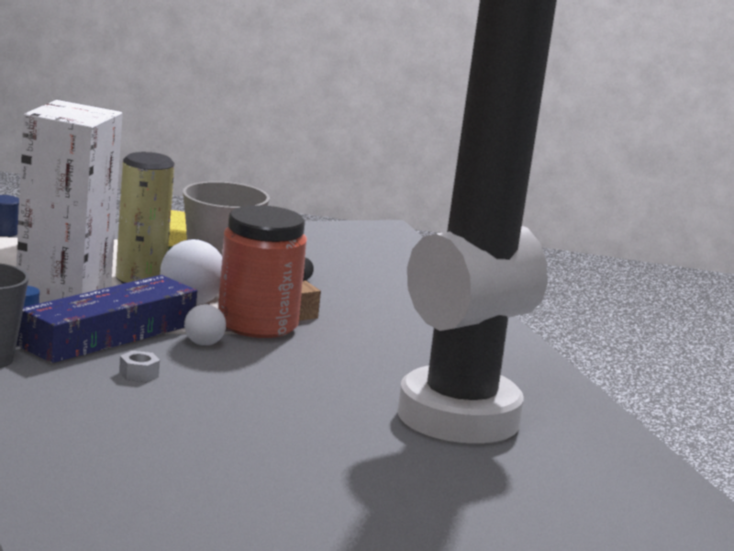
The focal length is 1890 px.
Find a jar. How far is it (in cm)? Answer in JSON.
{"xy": [262, 271], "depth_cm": 183.8}
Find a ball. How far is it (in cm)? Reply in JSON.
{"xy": [205, 324], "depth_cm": 181.7}
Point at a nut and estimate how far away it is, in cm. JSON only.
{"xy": [139, 366], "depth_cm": 173.3}
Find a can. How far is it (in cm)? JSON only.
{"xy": [144, 215], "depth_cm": 193.7}
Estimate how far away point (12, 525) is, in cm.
144.6
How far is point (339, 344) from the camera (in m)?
1.880
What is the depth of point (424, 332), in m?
1.938
